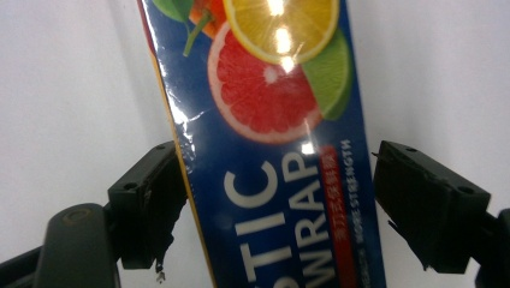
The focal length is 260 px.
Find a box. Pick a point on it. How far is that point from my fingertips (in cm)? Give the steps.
Where the fingertips would meet: pixel (275, 159), depth ≈ 11.2 cm
Box: pixel (254, 57), depth ≈ 6.5 cm
Forward = object depth − fingertip depth = 6.5 − 11.2 = -4.7 cm
Right of the fingertips ≈ -0.9 cm
Down from the fingertips ≈ -2.8 cm
Total distance = √(forward² + right² + down²) = √((-4.7)² + (-0.9)² + (-2.8)²) = 5.5 cm
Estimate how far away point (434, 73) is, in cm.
13.0
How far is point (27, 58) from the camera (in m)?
0.105
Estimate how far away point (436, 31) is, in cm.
12.7
